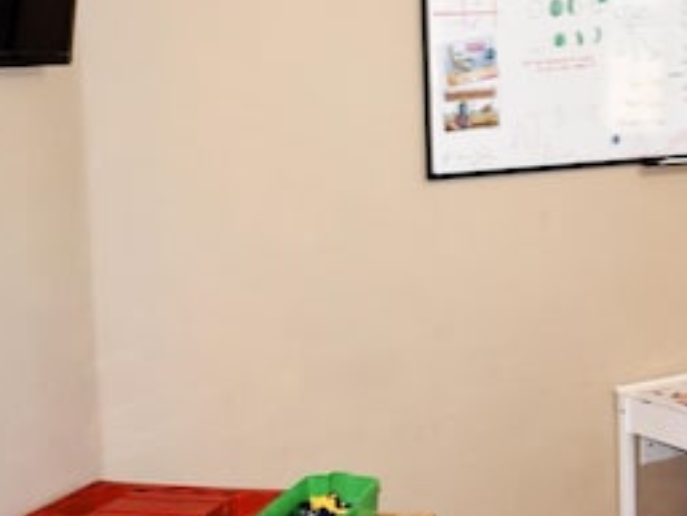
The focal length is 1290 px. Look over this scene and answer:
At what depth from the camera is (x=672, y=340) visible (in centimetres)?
411

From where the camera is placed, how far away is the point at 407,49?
3.58 m

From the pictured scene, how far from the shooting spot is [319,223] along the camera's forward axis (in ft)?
11.6

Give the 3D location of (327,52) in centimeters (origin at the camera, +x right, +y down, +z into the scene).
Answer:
(-4, -55, 349)

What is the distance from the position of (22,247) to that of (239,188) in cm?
64

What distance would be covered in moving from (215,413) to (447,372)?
2.28 feet

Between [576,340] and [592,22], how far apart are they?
978 millimetres

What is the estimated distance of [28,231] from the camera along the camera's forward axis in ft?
9.84

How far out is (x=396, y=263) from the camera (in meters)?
3.65

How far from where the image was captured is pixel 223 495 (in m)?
3.04

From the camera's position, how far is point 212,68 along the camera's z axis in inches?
132

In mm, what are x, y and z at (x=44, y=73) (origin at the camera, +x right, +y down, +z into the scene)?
(-675, -424, 3054)

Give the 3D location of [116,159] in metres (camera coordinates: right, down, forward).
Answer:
(-0.55, -0.25, 3.28)

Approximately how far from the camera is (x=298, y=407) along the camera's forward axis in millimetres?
3575

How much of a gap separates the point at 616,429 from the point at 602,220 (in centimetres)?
66

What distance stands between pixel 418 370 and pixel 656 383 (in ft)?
2.77

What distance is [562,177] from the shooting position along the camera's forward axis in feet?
12.6

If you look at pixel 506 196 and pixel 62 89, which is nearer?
pixel 62 89

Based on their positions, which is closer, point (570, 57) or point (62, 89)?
point (62, 89)

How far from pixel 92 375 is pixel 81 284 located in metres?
0.23
